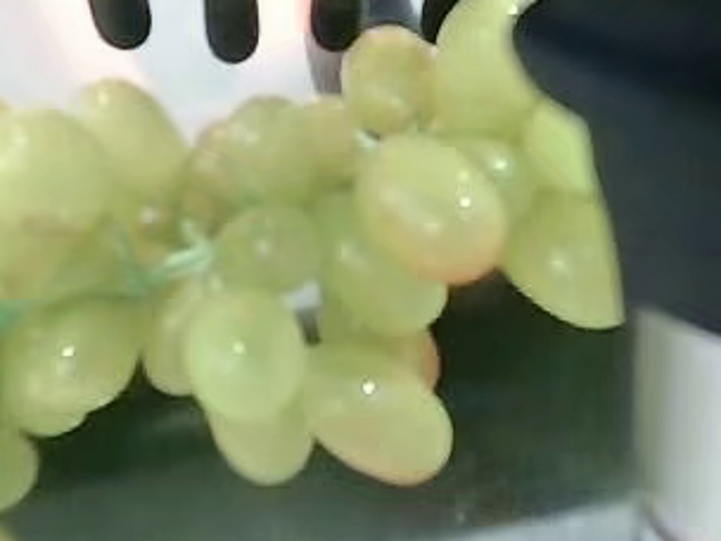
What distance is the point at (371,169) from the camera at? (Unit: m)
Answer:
0.129
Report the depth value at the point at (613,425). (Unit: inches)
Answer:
5.8
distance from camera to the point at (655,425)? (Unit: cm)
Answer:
7.2
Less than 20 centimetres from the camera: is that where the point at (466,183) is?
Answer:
Yes.
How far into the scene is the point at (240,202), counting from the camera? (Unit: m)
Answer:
0.136
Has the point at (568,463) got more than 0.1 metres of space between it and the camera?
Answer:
Yes.
